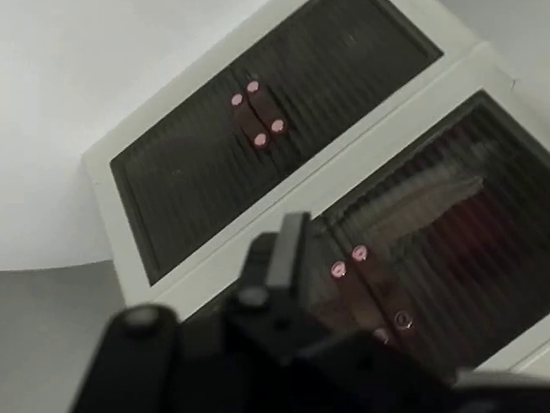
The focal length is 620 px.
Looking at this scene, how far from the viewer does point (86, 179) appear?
87.0cm

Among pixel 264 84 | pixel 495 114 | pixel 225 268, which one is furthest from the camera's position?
pixel 264 84

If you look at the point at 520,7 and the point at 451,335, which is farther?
the point at 520,7

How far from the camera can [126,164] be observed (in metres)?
0.802

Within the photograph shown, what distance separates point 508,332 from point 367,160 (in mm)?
216

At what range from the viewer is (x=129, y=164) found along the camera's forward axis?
0.798 meters

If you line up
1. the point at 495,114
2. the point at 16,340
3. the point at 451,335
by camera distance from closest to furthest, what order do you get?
the point at 451,335
the point at 495,114
the point at 16,340

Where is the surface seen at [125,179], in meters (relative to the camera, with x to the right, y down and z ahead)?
(-0.181, -0.035, 0.794)

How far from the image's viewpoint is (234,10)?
75.4 cm

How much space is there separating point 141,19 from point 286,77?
179 mm

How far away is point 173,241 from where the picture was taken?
27.73 inches

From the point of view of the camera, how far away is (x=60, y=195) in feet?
2.875

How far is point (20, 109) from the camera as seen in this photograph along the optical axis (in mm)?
760

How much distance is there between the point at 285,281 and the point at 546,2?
3.329 feet

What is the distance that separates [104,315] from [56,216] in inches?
12.14

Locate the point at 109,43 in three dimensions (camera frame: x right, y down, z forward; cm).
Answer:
(-18.7, -18.8, 73.4)

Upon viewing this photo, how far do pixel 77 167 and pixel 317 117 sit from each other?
0.360 meters

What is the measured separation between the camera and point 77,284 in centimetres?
121.4

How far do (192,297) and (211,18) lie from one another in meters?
0.334

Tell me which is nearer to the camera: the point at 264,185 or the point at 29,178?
the point at 264,185

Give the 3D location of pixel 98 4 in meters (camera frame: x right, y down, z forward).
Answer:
(-0.189, -0.221, 0.696)

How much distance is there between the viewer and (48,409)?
1122 mm

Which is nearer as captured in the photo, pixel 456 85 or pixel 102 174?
pixel 456 85
